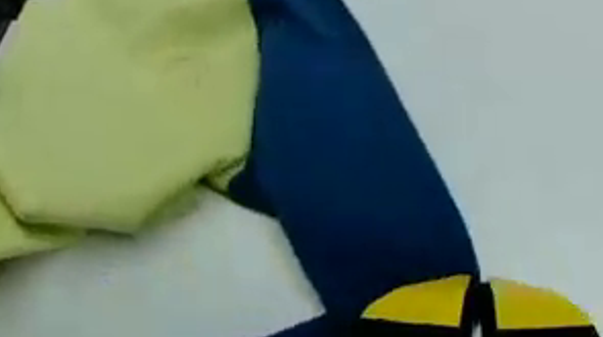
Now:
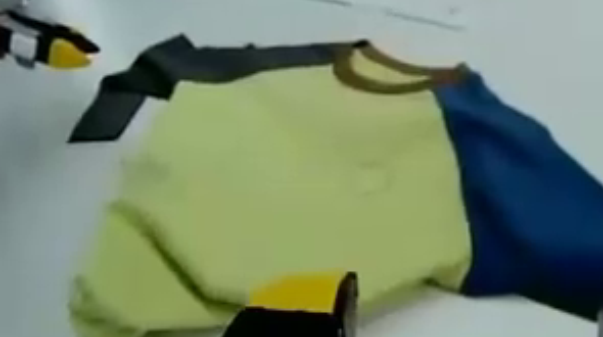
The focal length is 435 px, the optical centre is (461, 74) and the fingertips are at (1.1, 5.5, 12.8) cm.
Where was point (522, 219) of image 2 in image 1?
[299, 101]
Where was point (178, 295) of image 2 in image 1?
[5, 223]
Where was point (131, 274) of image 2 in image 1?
out of view
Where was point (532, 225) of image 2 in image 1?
[307, 107]
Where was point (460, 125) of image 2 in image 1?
[269, 8]
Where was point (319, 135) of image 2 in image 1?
[141, 35]
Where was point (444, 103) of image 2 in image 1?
out of view
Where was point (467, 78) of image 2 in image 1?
out of view
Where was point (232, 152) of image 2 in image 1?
[56, 65]
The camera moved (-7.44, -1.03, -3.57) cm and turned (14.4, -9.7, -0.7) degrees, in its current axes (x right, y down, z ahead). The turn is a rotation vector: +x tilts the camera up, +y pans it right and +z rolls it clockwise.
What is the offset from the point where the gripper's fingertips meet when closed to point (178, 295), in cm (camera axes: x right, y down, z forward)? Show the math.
Same point in image 1: (5, 223)
Lens distortion: too large to triangulate
Depth ≈ 17.1 cm
Right of the camera ≈ -14.9 cm
Down from the camera ≈ 11.6 cm
Offset = (right, down, depth) − fingertips = (-14.9, 11.6, 17.1) − (1.1, 5.5, 12.8) = (-16.0, 6.1, 4.3) cm
Between the fingers? no
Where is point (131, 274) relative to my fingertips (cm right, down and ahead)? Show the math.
Same point in image 1: out of view, so can't triangulate
Depth ≈ 16.1 cm
Right of the camera ≈ -17.3 cm
Down from the camera ≈ 10.5 cm
Offset = (right, down, depth) − fingertips = (-17.3, 10.5, 16.1) − (1.1, 5.5, 12.8) = (-18.4, 5.0, 3.3) cm
Between the fingers? no
